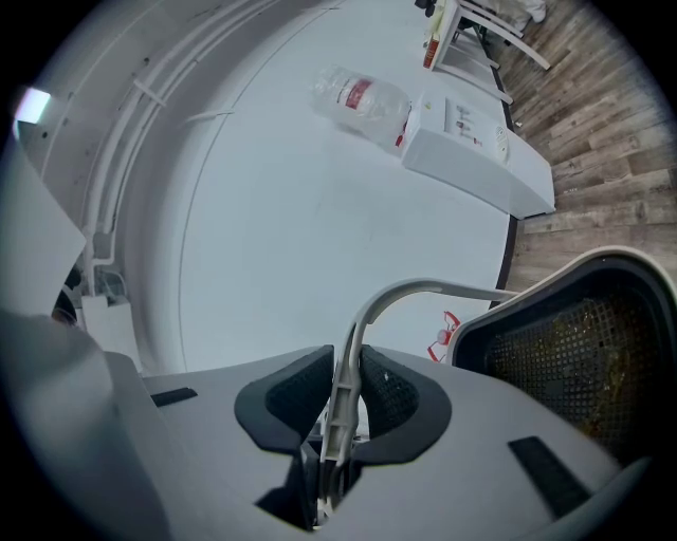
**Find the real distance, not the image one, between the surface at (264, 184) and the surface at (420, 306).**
about 103.5 centimeters

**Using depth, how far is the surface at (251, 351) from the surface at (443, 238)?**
about 123.9 centimeters

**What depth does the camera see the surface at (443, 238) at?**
about 71.0 centimeters

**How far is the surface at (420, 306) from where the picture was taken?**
about 70.9 centimeters

